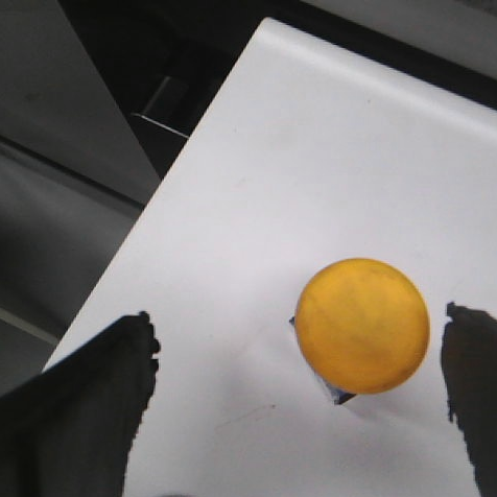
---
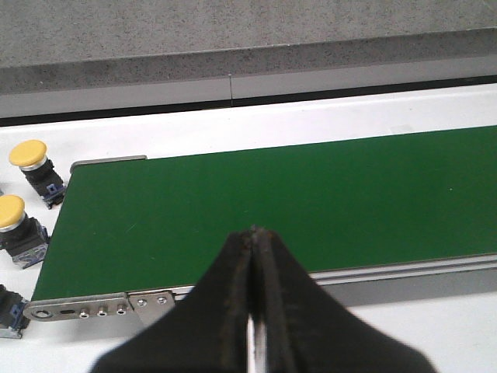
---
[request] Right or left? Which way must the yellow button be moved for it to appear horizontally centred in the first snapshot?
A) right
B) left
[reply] B) left
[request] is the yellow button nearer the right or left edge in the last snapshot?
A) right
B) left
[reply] B) left
